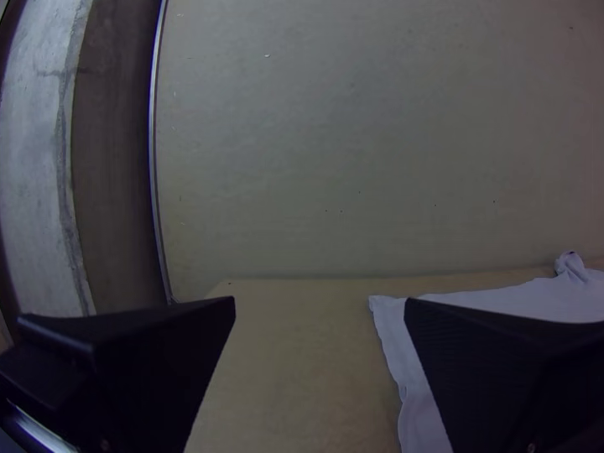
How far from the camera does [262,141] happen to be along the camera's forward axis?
0.554m

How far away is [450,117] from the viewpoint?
0.501 metres

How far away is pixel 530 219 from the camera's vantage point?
50.5 centimetres

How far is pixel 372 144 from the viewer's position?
21.02 inches

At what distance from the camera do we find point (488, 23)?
437 millimetres

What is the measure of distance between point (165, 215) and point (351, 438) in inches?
22.85

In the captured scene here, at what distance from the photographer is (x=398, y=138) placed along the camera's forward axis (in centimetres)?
52.5

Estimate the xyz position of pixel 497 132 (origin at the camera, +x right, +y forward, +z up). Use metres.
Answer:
(0.408, 0.489, 0.201)

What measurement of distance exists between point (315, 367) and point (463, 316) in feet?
0.817

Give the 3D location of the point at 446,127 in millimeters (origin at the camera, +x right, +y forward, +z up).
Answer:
(287, 506, 202)

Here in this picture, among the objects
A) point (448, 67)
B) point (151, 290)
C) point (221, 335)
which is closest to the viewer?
point (221, 335)

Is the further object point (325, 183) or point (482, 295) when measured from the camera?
point (325, 183)

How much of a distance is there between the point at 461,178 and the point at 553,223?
0.933ft

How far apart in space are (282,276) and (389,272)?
0.224 metres

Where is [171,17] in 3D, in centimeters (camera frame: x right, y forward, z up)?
(-32.6, 51.4, 50.8)

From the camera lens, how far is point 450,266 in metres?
0.555

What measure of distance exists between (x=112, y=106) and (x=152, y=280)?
0.414 metres

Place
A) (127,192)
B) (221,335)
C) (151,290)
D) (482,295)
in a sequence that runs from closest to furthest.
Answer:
(221,335) < (482,295) < (127,192) < (151,290)

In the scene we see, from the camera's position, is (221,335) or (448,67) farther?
(448,67)

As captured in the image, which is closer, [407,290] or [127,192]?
[407,290]

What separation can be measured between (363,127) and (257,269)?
1.192 feet

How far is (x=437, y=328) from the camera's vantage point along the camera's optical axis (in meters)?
0.078

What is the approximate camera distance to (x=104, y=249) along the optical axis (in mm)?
489
